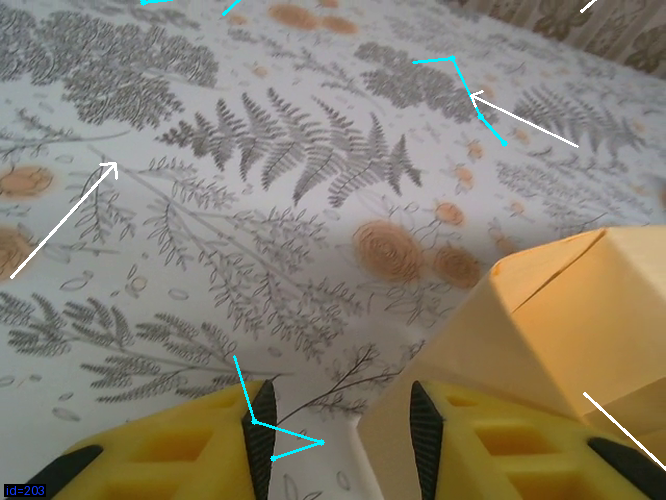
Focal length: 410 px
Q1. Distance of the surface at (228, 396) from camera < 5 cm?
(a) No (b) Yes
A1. a

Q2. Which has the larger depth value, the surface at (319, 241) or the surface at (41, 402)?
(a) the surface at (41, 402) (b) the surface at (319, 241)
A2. b

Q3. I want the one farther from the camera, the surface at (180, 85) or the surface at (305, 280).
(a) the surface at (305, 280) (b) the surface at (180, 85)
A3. b

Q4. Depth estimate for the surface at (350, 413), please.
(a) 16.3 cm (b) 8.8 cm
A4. a

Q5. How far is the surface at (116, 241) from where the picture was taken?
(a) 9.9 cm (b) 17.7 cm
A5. b

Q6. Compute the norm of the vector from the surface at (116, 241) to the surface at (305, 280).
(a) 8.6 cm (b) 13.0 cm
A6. a

